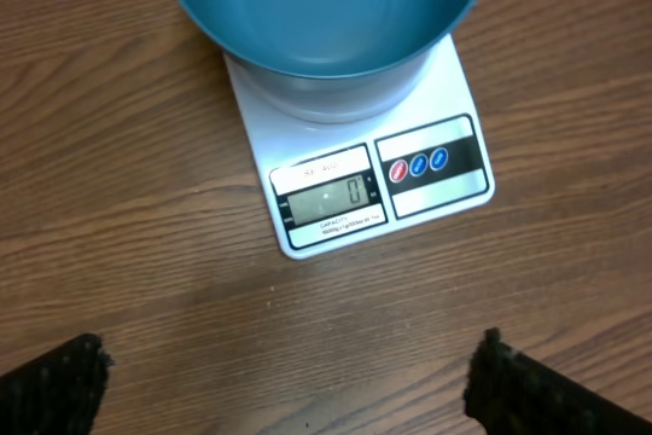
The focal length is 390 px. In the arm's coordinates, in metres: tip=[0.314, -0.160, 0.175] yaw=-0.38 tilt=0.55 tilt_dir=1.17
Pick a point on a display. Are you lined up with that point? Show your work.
Display: pixel (332, 198)
Where the gripper would land: (289, 291)
Error right in the picture: about 0.028 m
Error up in the picture: about 0.063 m
Picture right, in the arm's axes = (cos(yaw), sin(yaw)) = (cos(-0.38), sin(-0.38)) = (0.929, -0.371)
Picture up, in the arm's axes = (-sin(yaw), cos(yaw)) = (0.371, 0.929)
Move = error right * picture right + error up * picture up = 0.028 * (0.929, -0.371) + 0.063 * (0.371, 0.929) = (0.049, 0.048) m
Goal = tip + move = (0.314, -0.160) + (0.049, 0.048) = (0.363, -0.112) m
Distance to move = sqrt(0.049^2 + 0.048^2) = 0.069 m
Lined up (within 0.02 m)? 0.069 >= 0.02, so no
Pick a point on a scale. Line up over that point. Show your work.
Scale: pixel (364, 177)
Where the gripper would land: (289, 291)
Error right in the picture: about 0.048 m
Error up in the picture: about 0.077 m
Picture right, in the arm's axes = (cos(yaw), sin(yaw)) = (cos(-0.38), sin(-0.38)) = (0.929, -0.371)
Picture up, in the arm's axes = (-sin(yaw), cos(yaw)) = (0.371, 0.929)
Move = error right * picture right + error up * picture up = 0.048 * (0.929, -0.371) + 0.077 * (0.371, 0.929) = (0.073, 0.054) m
Goal = tip + move = (0.314, -0.160) + (0.073, 0.054) = (0.387, -0.106) m
Distance to move = sqrt(0.073^2 + 0.054^2) = 0.091 m
Lined up already (within 0.02 m)? 0.091 >= 0.02, so no
